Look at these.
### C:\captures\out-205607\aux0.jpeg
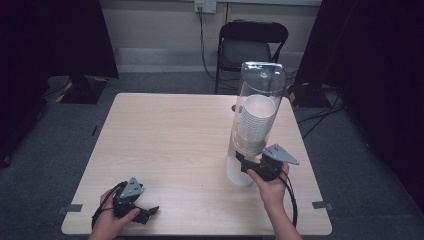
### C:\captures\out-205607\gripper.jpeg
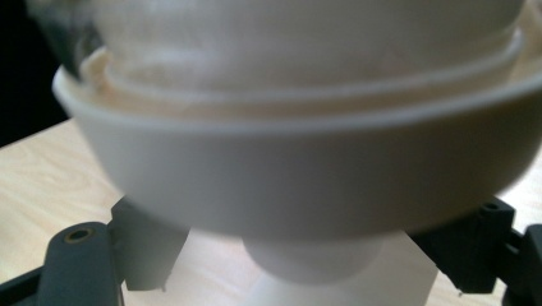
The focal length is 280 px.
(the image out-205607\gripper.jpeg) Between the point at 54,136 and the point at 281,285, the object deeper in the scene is the point at 54,136.
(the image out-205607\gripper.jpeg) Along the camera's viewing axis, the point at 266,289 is eight inches out.
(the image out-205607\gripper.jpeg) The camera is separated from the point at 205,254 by nine inches.
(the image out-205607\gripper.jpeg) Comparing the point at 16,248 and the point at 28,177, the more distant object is the point at 28,177.
